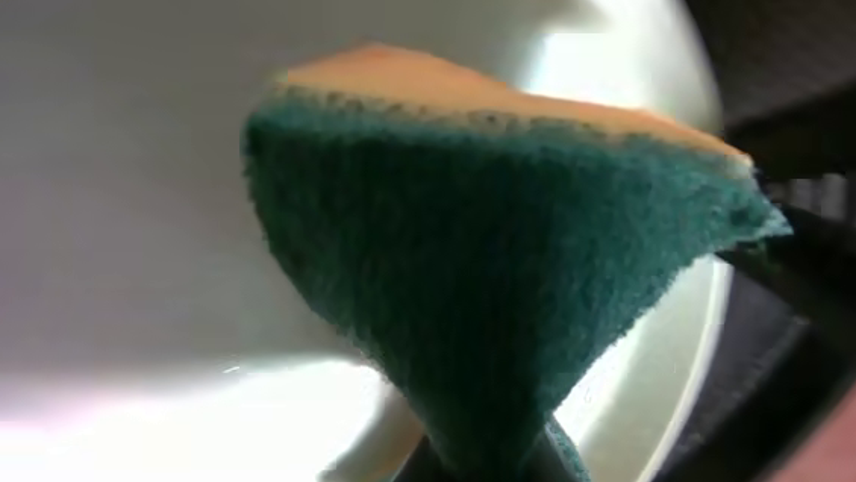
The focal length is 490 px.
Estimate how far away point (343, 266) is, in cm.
6.7
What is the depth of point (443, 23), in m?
0.092
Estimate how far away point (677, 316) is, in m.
0.144
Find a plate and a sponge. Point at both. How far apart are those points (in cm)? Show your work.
Plate: at (118, 212), depth ≈ 7.9 cm
Sponge: at (499, 258), depth ≈ 6.3 cm
Gap in the image plane ≈ 6.1 cm
Depth gap = 7.9 - 6.3 = 1.6 cm
Distance = sqrt(gap in the image plane^2 + depth gap^2) = sqrt(6.1^2 + 1.6^2) = 6.3 cm
